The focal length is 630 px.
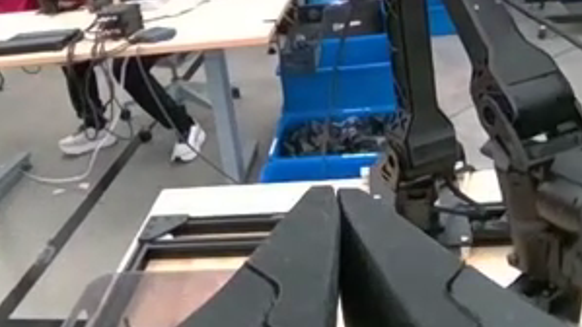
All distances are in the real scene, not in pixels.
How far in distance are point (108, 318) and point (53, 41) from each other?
171.7 cm

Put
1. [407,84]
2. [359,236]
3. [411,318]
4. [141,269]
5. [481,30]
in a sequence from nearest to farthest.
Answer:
1. [411,318]
2. [359,236]
3. [481,30]
4. [407,84]
5. [141,269]

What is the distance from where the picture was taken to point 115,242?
2501 millimetres

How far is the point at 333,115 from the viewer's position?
270.7 cm

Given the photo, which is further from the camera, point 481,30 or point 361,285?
point 481,30

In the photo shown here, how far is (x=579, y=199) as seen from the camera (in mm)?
496

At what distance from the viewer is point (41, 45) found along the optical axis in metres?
2.20

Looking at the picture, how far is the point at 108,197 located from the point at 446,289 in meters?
2.89

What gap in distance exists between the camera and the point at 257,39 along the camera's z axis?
2.04 m

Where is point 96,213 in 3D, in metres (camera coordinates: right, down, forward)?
(-0.838, 0.209, 2.722)

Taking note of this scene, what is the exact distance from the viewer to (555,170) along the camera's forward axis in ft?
1.72

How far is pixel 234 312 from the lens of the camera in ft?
0.22

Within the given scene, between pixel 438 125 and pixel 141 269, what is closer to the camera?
pixel 438 125

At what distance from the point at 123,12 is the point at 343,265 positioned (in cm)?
230.6

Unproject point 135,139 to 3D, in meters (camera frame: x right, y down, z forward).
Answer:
(-0.832, -0.134, 3.353)

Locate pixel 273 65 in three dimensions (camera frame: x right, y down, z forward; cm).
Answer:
(-11.3, -62.9, 397.5)

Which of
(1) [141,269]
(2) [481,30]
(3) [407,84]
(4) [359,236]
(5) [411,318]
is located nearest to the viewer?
(5) [411,318]

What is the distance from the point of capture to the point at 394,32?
2.310 feet

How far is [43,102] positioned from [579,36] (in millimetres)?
3405

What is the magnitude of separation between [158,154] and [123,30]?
1.03 meters

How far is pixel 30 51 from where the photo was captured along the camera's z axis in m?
2.18

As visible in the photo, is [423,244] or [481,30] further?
[481,30]

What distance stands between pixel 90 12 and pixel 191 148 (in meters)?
0.84
